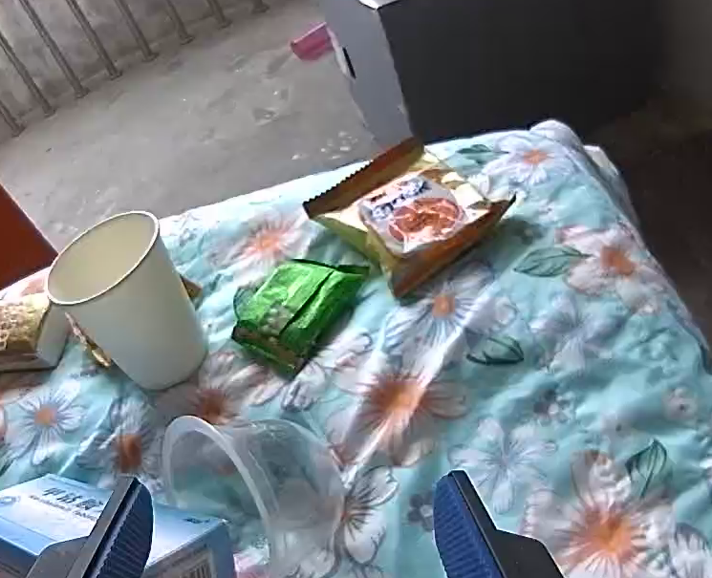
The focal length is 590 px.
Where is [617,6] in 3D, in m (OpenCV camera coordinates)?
(0.496, -0.533, 0.928)

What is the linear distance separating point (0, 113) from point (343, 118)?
144.9 cm

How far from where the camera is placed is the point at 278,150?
1.324 meters

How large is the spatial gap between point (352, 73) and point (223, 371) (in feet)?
3.075

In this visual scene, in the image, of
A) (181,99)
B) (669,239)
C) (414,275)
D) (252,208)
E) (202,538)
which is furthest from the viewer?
(181,99)

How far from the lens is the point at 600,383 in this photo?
25.8cm

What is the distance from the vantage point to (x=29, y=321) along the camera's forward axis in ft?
1.172

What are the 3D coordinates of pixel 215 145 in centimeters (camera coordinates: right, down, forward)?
(-34.5, -36.5, 141.7)

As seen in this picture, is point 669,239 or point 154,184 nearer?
point 669,239

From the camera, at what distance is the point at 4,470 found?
0.302 metres

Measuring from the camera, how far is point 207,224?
1.322ft

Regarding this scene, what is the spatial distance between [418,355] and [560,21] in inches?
34.18

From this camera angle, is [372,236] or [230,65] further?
[230,65]

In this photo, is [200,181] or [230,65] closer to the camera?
[200,181]

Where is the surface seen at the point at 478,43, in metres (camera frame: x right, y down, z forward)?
(0.205, -0.402, 0.888)

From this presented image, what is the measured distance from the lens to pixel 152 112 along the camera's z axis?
1.657 m

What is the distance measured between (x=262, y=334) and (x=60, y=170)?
1.597 metres

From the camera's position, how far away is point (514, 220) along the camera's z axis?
33.5 cm

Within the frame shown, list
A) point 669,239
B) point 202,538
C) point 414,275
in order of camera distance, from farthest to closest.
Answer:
point 669,239, point 414,275, point 202,538

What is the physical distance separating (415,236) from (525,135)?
144 millimetres

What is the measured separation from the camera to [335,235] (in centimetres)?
36.7

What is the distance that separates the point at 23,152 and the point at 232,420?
6.457ft

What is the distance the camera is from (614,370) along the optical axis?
0.259 meters
